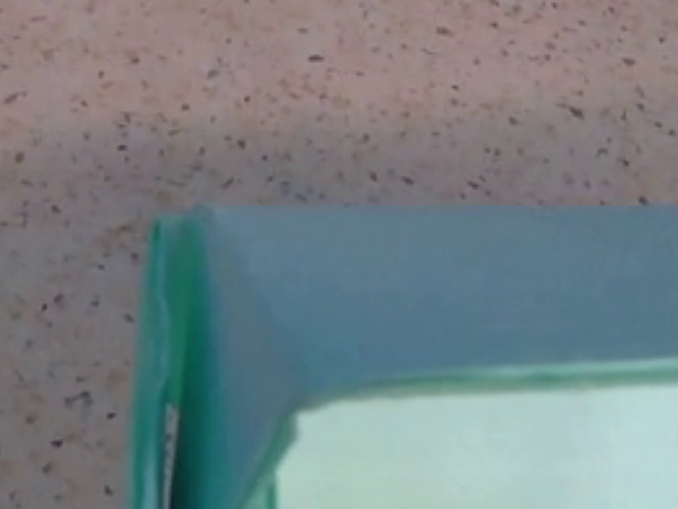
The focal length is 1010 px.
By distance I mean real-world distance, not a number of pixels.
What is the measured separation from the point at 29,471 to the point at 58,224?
6.2cm

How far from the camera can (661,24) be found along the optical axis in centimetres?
32.2

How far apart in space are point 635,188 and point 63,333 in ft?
0.51

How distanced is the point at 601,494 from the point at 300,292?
0.181ft

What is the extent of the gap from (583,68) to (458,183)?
0.198 ft

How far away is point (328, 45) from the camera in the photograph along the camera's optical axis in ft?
0.93

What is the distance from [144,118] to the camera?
0.26m

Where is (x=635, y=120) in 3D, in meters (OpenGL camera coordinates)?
(0.078, 0.035, -0.297)

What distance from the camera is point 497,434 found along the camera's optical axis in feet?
0.32

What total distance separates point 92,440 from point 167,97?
0.317 ft

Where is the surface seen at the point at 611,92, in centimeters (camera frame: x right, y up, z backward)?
(7.3, 4.3, -30.1)

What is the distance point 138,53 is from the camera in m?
0.27

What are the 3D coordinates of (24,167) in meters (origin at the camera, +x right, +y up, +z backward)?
(-0.075, 0.021, -0.238)

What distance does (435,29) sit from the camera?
0.30 metres

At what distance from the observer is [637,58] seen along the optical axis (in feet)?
1.02

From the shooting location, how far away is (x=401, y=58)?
0.948 ft

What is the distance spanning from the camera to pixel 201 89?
10.44 inches
